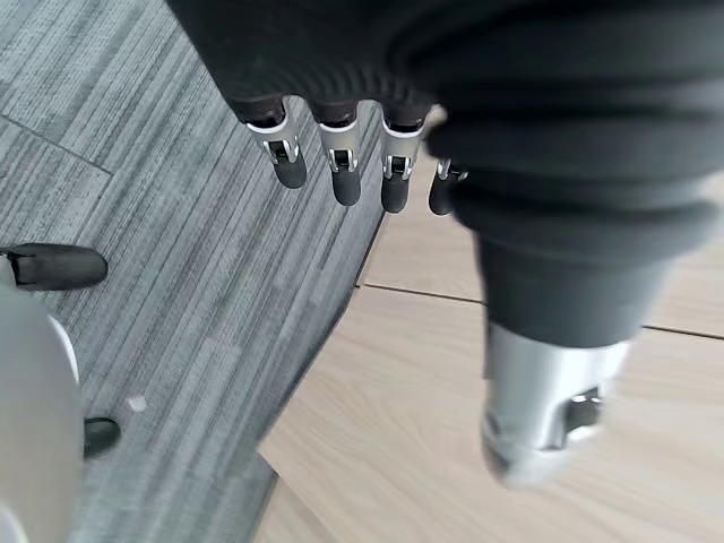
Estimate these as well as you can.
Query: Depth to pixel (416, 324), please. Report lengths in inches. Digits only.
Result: 24.7
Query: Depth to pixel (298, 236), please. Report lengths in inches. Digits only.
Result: 29.0
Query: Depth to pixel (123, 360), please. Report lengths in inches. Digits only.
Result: 22.0
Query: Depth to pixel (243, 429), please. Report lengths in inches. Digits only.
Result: 27.5
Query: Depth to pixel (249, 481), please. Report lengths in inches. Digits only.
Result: 28.1
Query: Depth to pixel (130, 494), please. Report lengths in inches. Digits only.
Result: 22.9
